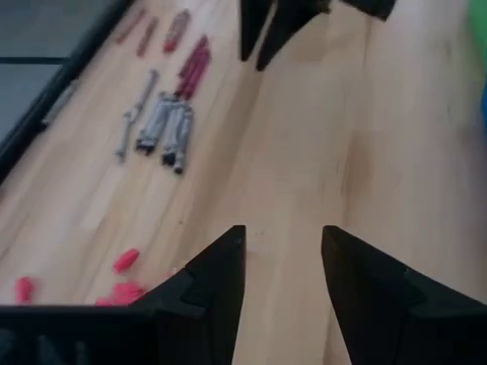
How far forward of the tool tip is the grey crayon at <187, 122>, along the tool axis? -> 0.273 meters
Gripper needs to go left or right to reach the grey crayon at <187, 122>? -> left
